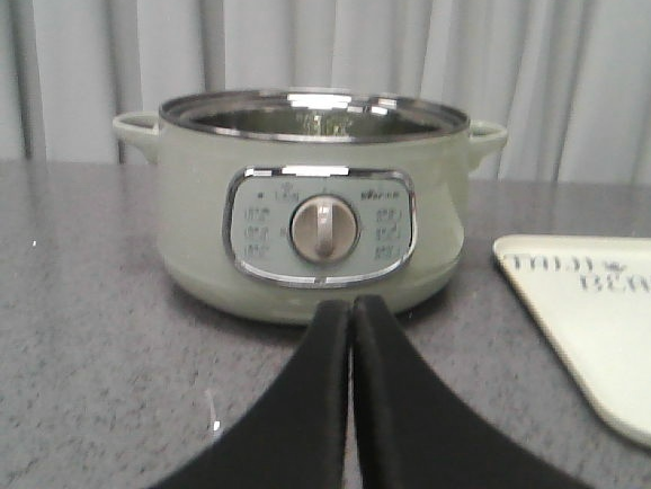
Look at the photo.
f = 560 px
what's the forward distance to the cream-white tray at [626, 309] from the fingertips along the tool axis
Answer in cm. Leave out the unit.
25.5
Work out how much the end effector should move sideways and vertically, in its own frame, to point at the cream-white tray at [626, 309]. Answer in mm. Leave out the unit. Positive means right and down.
[215, 164]
